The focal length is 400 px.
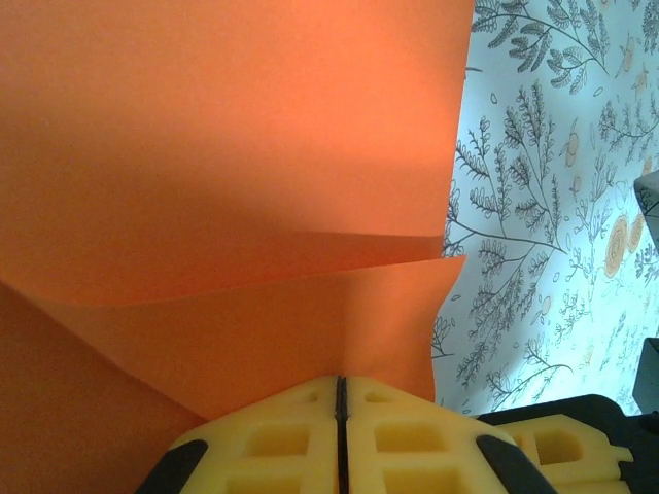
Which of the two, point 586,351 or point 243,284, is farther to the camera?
point 586,351

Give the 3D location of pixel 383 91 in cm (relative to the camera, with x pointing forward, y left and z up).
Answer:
(8.9, -1.1, 3.5)

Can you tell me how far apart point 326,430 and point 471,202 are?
0.082 meters

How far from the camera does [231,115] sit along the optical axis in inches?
2.66

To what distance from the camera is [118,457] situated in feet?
0.216

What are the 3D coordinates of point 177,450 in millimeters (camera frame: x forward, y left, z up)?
(60, 24, -31)

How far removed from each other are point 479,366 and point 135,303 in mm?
121

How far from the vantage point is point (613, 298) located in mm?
252

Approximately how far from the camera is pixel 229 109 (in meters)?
0.067

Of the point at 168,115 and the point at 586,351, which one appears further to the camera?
the point at 586,351

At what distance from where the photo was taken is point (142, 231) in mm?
62

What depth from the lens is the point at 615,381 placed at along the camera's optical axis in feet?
0.987

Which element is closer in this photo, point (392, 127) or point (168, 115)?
point (168, 115)

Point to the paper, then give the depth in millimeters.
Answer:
[228, 155], 69 millimeters

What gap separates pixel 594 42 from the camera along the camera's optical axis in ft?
0.522

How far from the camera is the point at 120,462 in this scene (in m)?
0.066

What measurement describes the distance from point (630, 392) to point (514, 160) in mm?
342
